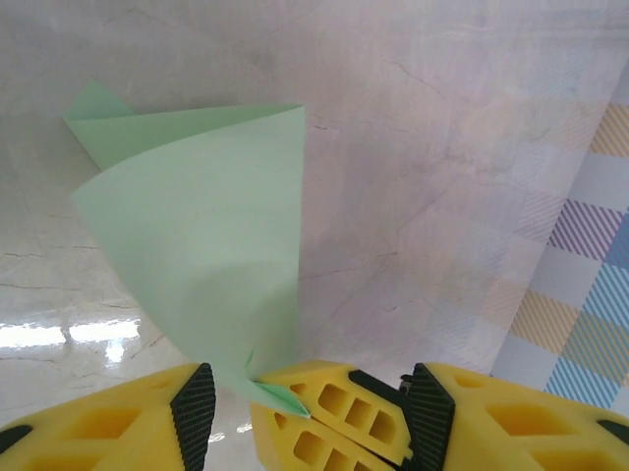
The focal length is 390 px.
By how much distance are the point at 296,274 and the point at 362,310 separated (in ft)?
0.332

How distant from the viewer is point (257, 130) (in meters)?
0.148

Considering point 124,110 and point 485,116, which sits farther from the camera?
point 485,116

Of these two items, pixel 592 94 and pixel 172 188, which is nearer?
pixel 172 188

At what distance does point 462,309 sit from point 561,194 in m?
0.307

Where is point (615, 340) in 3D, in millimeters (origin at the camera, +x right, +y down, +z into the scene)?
(481, 164, 598)

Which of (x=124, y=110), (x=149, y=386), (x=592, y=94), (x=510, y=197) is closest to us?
(x=149, y=386)

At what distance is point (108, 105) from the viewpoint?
0.384 feet

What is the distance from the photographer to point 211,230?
14.5 cm

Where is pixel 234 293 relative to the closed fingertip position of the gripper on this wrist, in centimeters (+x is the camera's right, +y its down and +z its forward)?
(-3.2, -1.1, 6.8)

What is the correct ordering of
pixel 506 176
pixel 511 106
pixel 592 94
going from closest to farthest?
pixel 511 106 < pixel 506 176 < pixel 592 94

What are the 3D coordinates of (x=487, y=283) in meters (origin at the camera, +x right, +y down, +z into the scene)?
(0.217, 0.056, 0.466)

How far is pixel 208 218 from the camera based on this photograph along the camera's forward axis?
14.2 centimetres

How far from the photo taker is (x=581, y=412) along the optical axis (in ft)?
0.213

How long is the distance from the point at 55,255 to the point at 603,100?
72.9 centimetres

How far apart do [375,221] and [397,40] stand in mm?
103

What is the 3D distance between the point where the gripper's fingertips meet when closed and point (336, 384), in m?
0.070

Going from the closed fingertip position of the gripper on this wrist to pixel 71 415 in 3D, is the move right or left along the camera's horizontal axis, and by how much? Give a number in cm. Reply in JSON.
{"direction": "left", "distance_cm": 4.2}

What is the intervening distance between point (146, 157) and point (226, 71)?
4.6cm

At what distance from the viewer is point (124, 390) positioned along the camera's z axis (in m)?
0.075

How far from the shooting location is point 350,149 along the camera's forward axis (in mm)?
204

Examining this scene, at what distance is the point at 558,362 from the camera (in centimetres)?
64.1

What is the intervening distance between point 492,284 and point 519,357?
282mm

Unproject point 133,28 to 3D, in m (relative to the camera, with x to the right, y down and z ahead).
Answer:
(-0.053, -0.063, 0.115)

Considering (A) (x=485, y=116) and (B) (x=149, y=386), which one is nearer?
(B) (x=149, y=386)

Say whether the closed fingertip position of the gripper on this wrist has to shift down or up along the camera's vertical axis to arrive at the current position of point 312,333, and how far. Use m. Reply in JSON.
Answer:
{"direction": "down", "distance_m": 0.024}

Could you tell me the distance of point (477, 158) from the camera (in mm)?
322
